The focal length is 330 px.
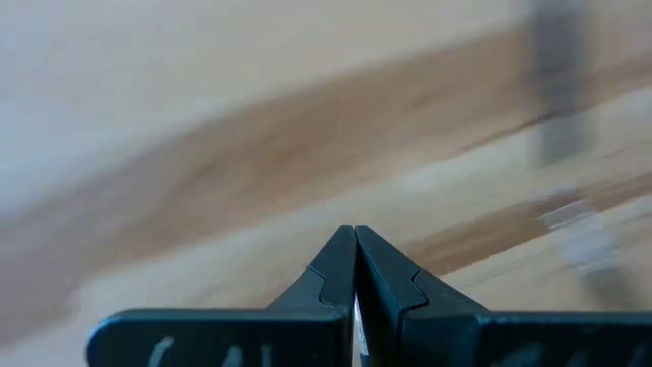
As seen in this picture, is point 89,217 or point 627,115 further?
point 627,115

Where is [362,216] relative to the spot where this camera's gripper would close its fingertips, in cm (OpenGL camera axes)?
(0.3, 0.8, -1.6)

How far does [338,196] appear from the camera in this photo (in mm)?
125

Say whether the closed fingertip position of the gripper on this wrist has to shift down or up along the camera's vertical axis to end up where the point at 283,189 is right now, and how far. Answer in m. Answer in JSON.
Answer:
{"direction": "up", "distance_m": 0.018}

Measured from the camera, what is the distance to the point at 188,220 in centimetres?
11.9

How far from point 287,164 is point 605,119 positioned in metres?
0.135

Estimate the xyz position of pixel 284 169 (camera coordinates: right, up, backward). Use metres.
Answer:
(-0.016, 0.007, -0.122)

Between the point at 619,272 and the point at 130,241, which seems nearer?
the point at 130,241

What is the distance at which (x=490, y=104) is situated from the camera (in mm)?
131

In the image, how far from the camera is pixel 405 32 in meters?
0.127

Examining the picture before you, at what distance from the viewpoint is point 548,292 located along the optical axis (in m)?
0.136

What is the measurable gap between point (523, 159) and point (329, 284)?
0.356 feet

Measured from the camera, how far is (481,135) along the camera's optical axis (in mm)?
131

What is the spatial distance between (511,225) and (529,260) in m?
0.017

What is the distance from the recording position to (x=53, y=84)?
112mm

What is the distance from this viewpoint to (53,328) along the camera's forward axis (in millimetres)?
114

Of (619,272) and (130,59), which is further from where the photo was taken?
(619,272)

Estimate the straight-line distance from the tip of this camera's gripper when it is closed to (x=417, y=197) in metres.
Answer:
0.034

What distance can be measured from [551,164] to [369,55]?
0.087 m

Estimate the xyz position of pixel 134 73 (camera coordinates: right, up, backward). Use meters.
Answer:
(-0.068, 0.040, -0.115)

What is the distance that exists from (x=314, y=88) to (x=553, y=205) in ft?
0.357

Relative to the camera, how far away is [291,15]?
4.78 inches

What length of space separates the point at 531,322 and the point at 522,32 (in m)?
0.137

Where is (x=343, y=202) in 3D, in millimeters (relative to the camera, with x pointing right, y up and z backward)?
(6, -6, -125)

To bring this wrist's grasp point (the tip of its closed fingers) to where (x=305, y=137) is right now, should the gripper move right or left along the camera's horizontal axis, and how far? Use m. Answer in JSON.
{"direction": "left", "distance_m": 0.019}
